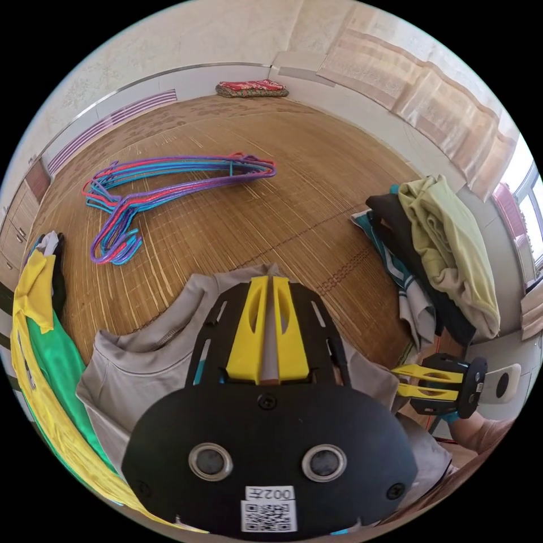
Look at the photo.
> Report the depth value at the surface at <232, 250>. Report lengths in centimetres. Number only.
23.4
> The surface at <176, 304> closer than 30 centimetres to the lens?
yep
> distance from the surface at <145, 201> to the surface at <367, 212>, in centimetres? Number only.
40.6
